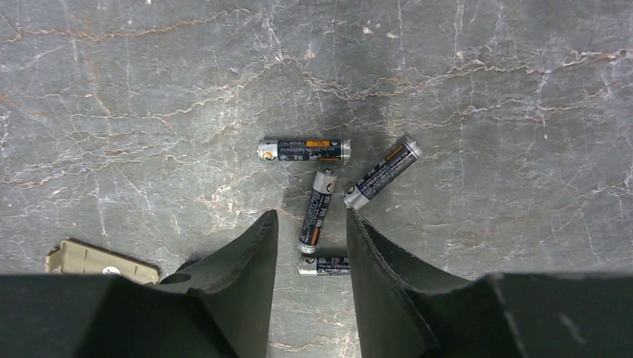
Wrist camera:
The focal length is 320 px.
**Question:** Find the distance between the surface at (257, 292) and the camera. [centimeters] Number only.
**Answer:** 9.3

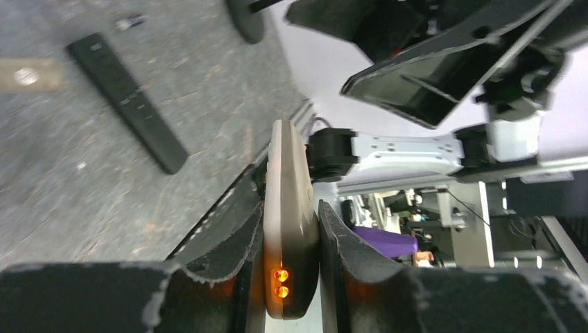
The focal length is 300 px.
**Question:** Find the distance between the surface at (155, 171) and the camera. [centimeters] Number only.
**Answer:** 32.1

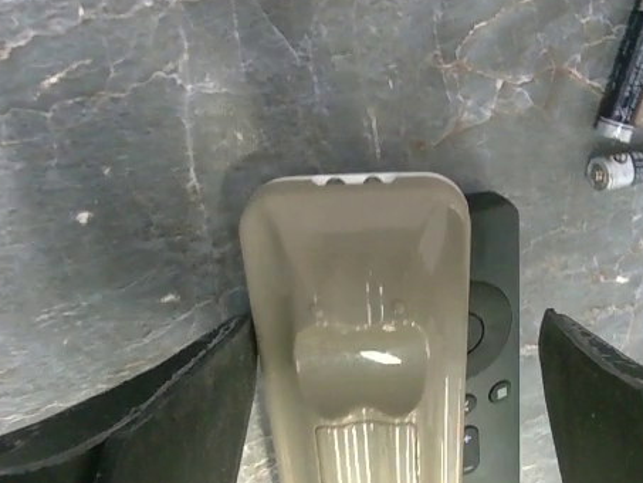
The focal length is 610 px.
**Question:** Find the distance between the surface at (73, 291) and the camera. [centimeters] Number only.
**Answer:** 13.8

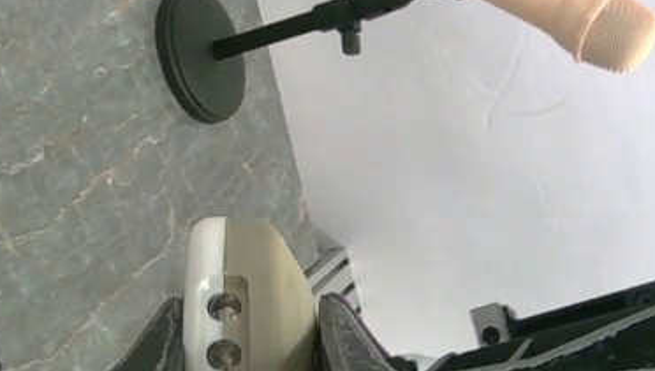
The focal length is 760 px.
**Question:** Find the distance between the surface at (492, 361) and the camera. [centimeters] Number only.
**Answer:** 21.5

